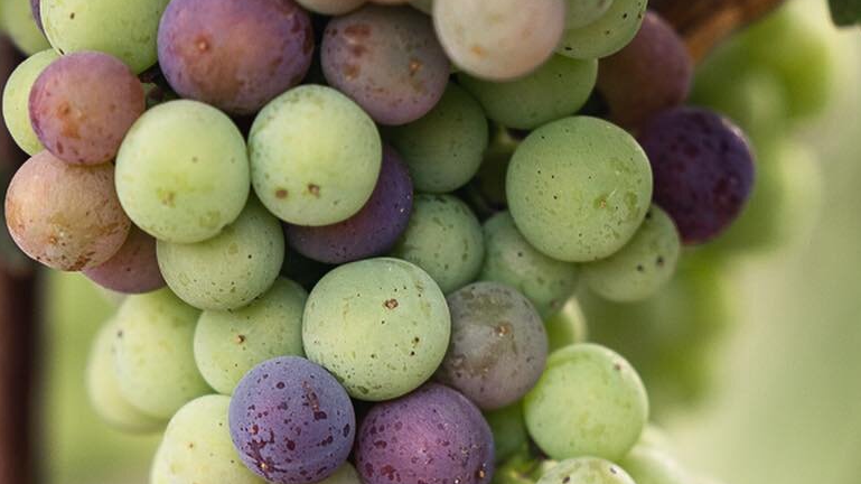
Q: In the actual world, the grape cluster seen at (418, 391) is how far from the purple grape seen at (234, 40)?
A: Measured point to point, the grape cluster seen at (418, 391) and the purple grape seen at (234, 40) are 3.5 centimeters apart.
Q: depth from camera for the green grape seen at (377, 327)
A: Measured from the camera, the green grape seen at (377, 327) is 23.4 centimeters away.
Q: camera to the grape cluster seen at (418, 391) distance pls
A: The grape cluster seen at (418, 391) appears at a camera distance of 24.1 centimeters.
